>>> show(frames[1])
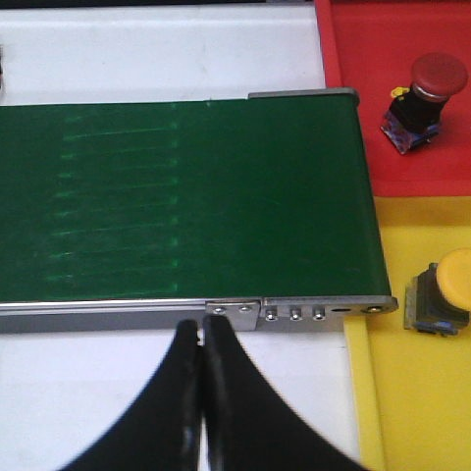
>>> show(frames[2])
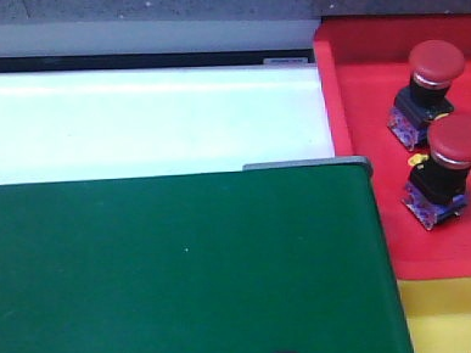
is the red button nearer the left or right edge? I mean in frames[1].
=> right
